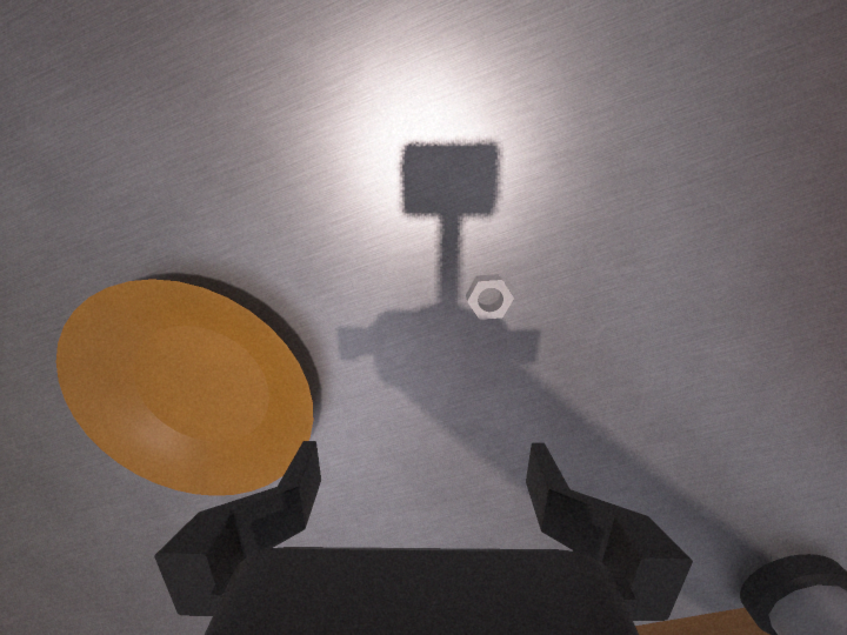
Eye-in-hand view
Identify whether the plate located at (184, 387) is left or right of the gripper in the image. left
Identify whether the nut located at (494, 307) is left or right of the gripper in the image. right
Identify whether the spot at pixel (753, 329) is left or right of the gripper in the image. right
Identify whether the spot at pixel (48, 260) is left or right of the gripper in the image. left
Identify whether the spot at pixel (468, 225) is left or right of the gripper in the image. right
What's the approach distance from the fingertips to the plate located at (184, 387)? about 13.2 cm
